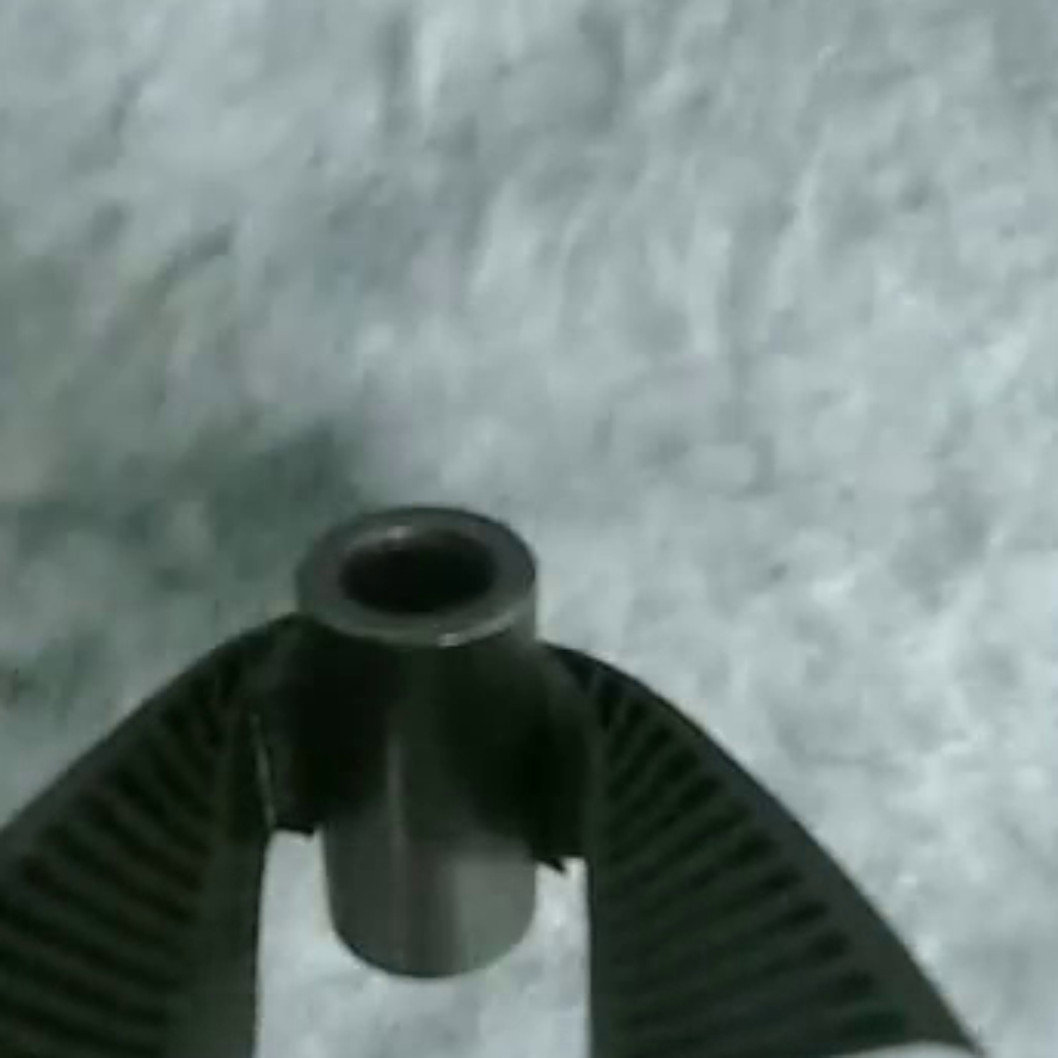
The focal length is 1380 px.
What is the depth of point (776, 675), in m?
0.14
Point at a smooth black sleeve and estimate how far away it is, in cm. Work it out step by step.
Pixel: (422, 788)
Edges: (400, 508), (418, 979)
Span in the image = √((418 - 400)² + (979 - 508)²) = 471 px
Real span ≈ 4.0 cm
Distance from the camera = focal length × real span / span in the image = 1380 × 4.0 / 471 = 11.7 cm
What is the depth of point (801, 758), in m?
0.14
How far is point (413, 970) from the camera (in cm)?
11.8
